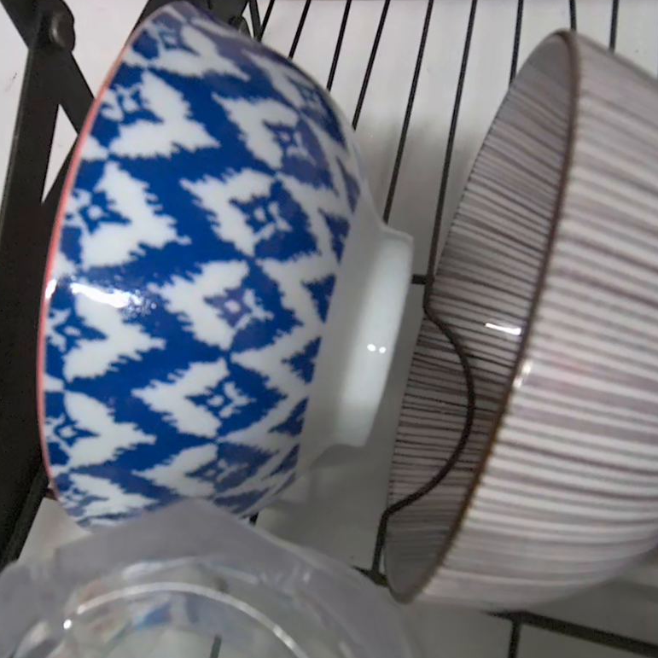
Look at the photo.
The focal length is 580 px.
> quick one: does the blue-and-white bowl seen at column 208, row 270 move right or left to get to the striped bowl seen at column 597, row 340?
right
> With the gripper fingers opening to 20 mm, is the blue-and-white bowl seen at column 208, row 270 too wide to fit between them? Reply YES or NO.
YES
